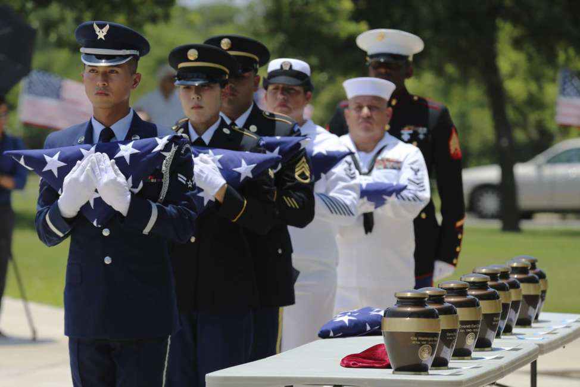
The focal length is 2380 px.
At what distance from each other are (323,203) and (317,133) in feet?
2.72

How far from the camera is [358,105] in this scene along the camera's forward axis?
13.5 meters

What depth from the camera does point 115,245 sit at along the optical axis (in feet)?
27.9

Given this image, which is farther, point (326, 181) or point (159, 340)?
point (326, 181)

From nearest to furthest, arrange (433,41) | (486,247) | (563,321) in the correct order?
(563,321), (486,247), (433,41)

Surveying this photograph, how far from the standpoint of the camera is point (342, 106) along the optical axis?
47.8 feet

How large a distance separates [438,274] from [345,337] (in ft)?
14.4

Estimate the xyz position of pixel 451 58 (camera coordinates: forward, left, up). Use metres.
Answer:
(50.47, -3.41, 2.87)

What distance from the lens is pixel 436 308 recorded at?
809cm

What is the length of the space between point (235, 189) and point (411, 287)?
126 inches

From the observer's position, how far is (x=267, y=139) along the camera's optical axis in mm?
10875

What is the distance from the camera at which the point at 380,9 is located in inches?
1850

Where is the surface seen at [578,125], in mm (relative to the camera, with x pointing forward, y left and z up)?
(39312, -4759, 1125)

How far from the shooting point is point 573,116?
130 feet

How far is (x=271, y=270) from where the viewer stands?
35.9ft

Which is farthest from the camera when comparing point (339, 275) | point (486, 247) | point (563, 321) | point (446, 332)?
point (486, 247)

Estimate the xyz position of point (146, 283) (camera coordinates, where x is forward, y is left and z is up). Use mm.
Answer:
(8625, 518, -326)

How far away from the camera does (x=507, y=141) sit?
49.3m

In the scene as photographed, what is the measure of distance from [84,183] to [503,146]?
136ft

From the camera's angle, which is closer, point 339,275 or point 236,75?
point 236,75

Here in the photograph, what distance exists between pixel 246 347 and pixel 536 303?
1.49m

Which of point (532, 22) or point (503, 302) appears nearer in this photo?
point (503, 302)

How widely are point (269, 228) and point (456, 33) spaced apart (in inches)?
1428
